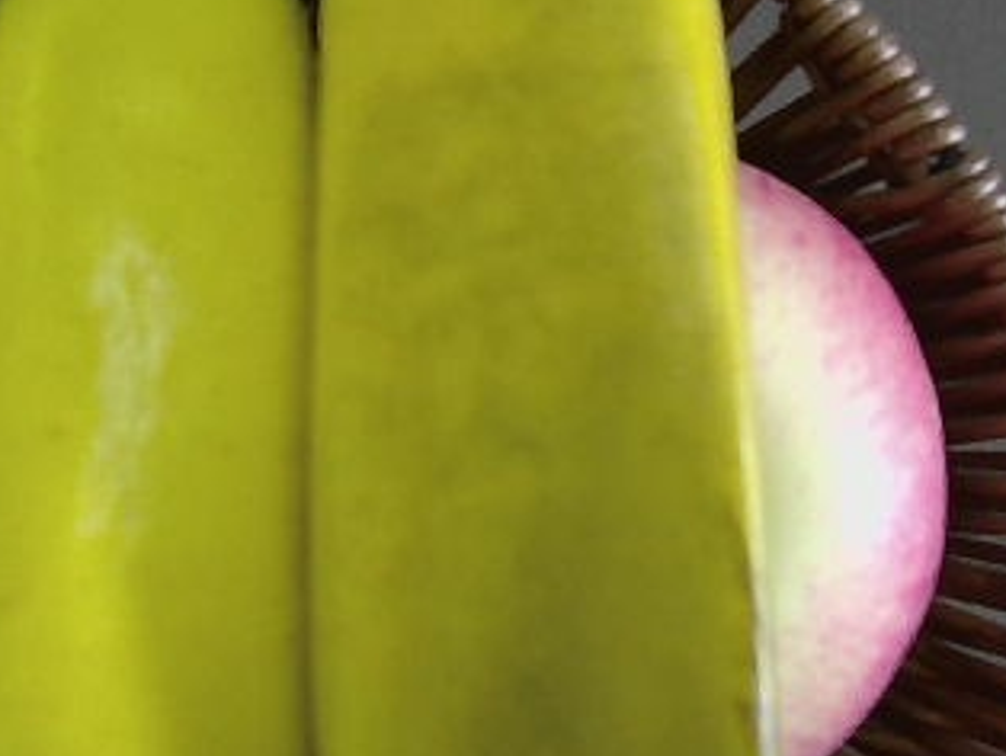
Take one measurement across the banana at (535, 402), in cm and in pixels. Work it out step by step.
Actual size ~ 3.6 cm
Edges: (314, 419), (745, 386)
Size in the image = sqrt((745 - 314)**2 + (419 - 386)**2) = 432 px
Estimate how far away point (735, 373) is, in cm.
11.4
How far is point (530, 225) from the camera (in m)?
0.113
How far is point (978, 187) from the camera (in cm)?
18.5
